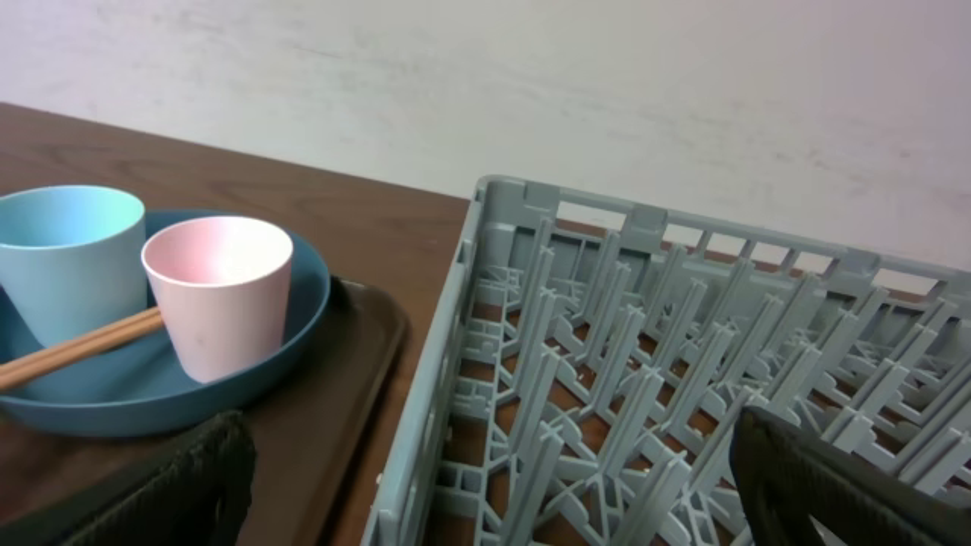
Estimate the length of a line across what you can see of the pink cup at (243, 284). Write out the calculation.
Physical size: about 7.0 cm
Edge pixels: (163, 314), (291, 267)
Size in pixels = sqrt((291 - 163)^2 + (314 - 267)^2) = 136 px
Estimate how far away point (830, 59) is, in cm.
49.5
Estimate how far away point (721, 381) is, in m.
0.359
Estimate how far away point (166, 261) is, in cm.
26.5
